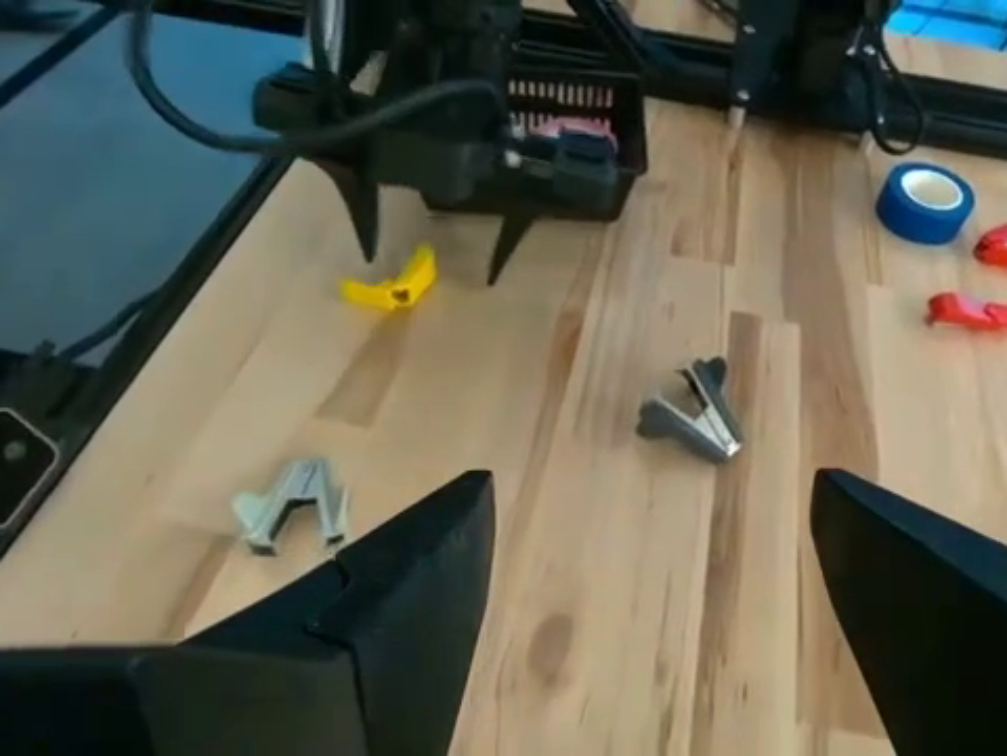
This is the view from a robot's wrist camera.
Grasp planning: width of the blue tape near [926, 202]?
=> 2.3 in.
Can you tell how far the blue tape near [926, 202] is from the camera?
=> 18.6 in.
